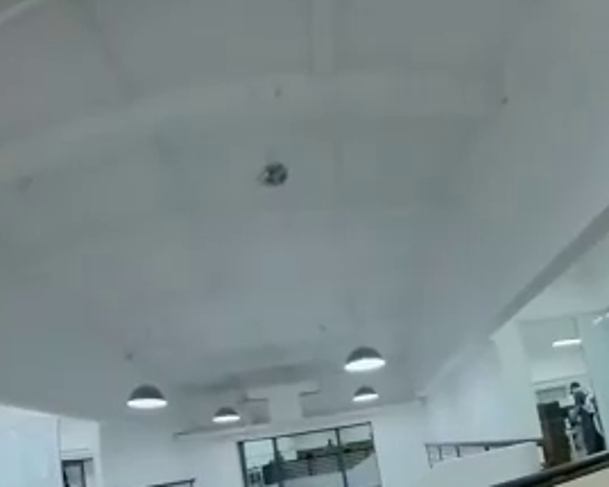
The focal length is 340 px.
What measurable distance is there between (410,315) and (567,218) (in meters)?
3.60

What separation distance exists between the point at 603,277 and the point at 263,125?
4.08 metres

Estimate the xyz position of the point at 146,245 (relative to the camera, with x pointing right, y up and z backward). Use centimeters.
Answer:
(-176.5, 3.7, -411.5)

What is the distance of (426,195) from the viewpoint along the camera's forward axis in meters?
3.57

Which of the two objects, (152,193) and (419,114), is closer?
(419,114)

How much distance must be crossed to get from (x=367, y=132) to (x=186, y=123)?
1436mm

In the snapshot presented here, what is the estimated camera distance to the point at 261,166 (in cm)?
334.2

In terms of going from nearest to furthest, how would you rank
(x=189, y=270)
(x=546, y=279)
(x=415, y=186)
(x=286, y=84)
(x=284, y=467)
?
(x=546, y=279), (x=286, y=84), (x=415, y=186), (x=189, y=270), (x=284, y=467)

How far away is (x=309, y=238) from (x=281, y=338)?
2.36 metres

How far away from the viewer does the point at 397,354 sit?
5.44 m

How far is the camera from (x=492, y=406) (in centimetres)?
337.6

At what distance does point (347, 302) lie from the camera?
201.98 inches

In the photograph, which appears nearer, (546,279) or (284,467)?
(546,279)

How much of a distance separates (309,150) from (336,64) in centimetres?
81.5

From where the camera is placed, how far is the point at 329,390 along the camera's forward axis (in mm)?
6052

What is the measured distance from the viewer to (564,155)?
1790 millimetres

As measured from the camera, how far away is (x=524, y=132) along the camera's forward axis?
226.1 centimetres

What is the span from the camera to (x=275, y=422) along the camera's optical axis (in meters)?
5.98

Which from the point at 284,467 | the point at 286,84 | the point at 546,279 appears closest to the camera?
the point at 546,279

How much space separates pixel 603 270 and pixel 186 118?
177.46 inches

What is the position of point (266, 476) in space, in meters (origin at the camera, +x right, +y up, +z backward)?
(-1.009, -4.081, -5.575)

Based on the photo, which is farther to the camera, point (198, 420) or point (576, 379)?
point (198, 420)

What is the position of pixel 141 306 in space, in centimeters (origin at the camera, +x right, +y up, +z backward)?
(-231.3, -76.4, -503.3)
